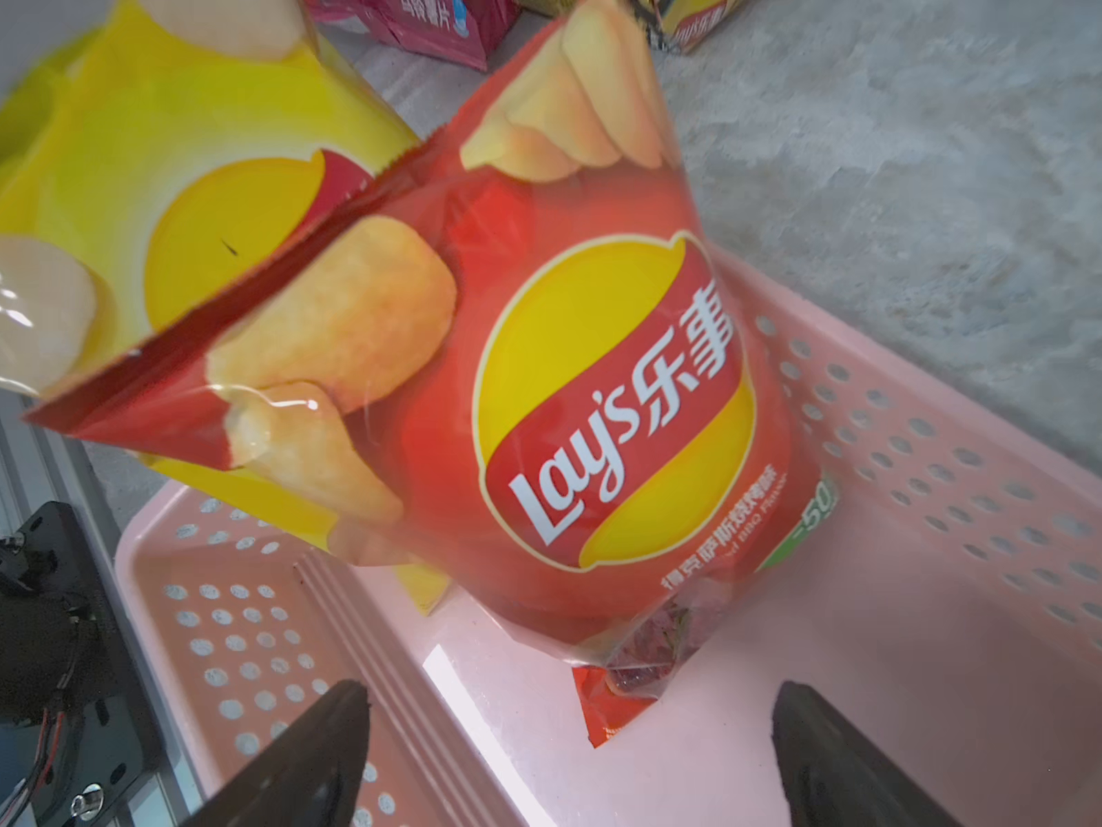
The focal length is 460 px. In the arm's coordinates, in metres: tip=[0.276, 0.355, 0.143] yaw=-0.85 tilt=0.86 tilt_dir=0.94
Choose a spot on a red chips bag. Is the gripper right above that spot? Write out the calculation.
Red chips bag: at (573, 393)
Where the gripper would land: (624, 671)
Offset right in the picture ~ 0.000 m
Offset up in the picture ~ 0.061 m
Picture right, in the arm's axes = (cos(yaw), sin(yaw)) = (cos(-0.85), sin(-0.85)) = (0.660, -0.751)
Picture up, in the arm's axes = (-sin(yaw), cos(yaw)) = (0.751, 0.660)
Move = offset right * picture right + offset up * picture up = 0.000 * (0.660, -0.751) + 0.061 * (0.751, 0.660) = (0.046, 0.040) m
New position = tip + move = (0.276, 0.355) + (0.046, 0.040) = (0.322, 0.395) m
Length of the move = sqrt(0.046**2 + 0.040**2) = 0.061 m
Lined up (within 0.02 m)? 0.061 >= 0.02, so no
